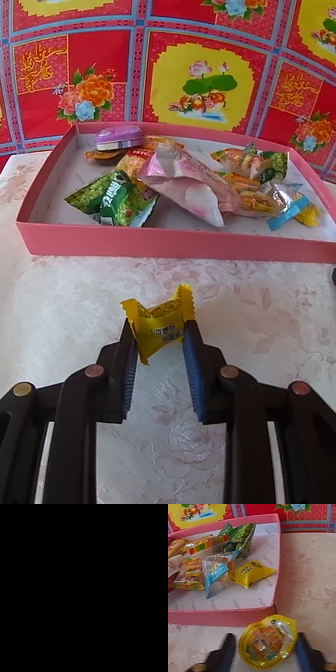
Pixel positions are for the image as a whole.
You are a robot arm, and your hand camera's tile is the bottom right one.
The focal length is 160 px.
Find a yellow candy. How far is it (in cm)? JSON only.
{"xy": [253, 572], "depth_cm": 16.2}
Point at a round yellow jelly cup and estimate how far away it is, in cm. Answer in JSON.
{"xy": [267, 645], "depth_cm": 11.1}
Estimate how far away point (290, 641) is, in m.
0.11
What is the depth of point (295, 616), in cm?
14.5
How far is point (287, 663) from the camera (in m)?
0.12
